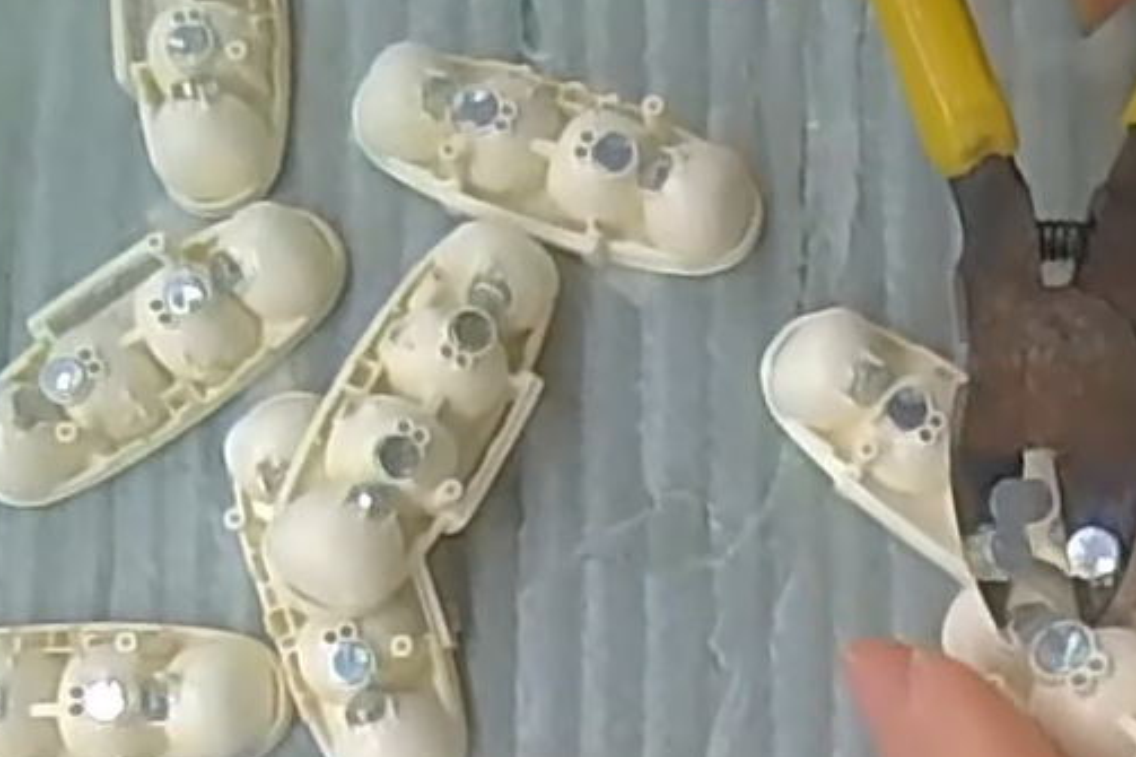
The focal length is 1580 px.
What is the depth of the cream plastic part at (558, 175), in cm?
23.8
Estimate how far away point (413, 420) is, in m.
0.215
